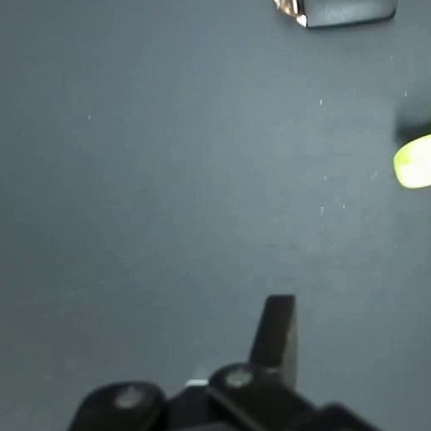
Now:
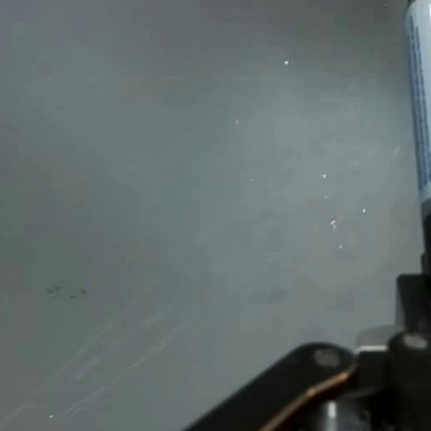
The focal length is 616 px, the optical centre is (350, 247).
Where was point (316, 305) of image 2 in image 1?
[296, 260]
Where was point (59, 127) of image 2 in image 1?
[174, 100]
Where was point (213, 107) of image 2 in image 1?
[269, 116]
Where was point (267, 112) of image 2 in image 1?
[301, 127]
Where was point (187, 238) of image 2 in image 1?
[228, 191]
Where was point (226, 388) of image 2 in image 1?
[221, 300]
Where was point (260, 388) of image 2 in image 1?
on the gripper
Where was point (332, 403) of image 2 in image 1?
on the gripper
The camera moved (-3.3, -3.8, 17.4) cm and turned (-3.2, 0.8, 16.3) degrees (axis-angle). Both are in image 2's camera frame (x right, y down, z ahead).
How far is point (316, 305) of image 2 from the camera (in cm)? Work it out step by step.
Same point in image 1: (296, 260)
Lens distortion: small
With the camera's turn undone = (296, 260) rotated by (3.2, -0.8, -16.3) degrees = (288, 242)
Shift in y = 242 - 305 = -63 px
Pixels from centre = 242 - 247 = -5 px
Depth = (focal length × move down - pixels from centre × move ahead) / shift = (616 × (-3.8) - (-5) × 17.4) / (-63) = (-2340.8 - (-87)) / (-63) = -2253.8 / (-63) = 35.8 cm
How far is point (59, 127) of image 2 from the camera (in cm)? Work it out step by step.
Same point in image 1: (174, 100)
Lens distortion: small
With the camera's turn undone = (174, 100) rotated by (3.2, -0.8, -16.3) degrees = (123, 121)
Shift in x = 123 - 59 = 64 px
Pixels from centre = 123 - 350 = -227 px
Depth = (focal length × move right - pixels from centre × move ahead) / shift = (616 × (-3.3) - (-227) × 17.4) / 64 = (-2032.8 - (-3949.8)) / 64 = 1917 / 64 = 30.0 cm
